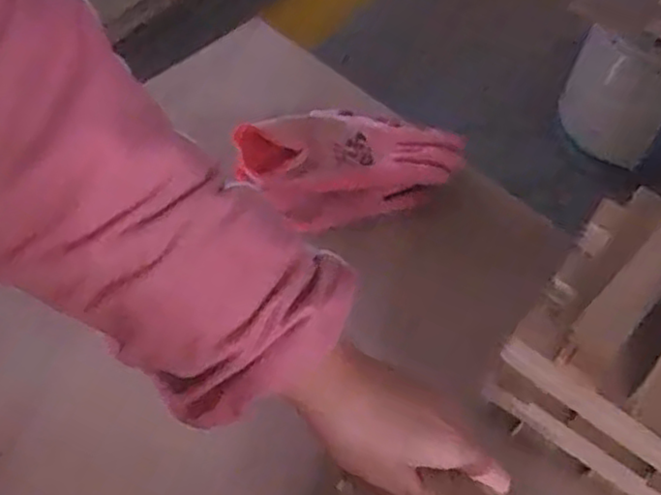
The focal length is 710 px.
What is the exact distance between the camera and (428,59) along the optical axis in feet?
6.604

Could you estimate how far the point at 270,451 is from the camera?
1.587ft

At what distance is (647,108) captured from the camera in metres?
1.440

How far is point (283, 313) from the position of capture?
347 mm

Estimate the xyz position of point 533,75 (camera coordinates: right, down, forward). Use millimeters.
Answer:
(479, -405, 1676)

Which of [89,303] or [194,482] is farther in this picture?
[194,482]

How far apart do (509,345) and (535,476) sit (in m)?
0.118

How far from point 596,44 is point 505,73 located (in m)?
0.380

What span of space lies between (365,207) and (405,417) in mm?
249

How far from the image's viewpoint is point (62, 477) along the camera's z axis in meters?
0.487

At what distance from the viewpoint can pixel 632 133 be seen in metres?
1.508

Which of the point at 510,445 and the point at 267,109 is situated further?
the point at 267,109

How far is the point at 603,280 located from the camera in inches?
17.57

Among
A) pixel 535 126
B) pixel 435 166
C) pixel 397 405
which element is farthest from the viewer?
pixel 535 126

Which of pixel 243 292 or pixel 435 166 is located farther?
pixel 435 166

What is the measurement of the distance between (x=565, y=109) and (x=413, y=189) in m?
1.135

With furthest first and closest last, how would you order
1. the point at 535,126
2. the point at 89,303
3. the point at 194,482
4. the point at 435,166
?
the point at 535,126 → the point at 435,166 → the point at 194,482 → the point at 89,303

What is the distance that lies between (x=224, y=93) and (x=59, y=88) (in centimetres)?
37.0

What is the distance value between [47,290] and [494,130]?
1.631 meters

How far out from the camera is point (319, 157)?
1.972 ft

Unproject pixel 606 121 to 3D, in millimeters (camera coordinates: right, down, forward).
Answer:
(599, -274, 1543)

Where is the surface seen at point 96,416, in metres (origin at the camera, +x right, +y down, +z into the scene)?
(-0.165, 0.119, 0.503)

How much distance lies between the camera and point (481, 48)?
187.9cm
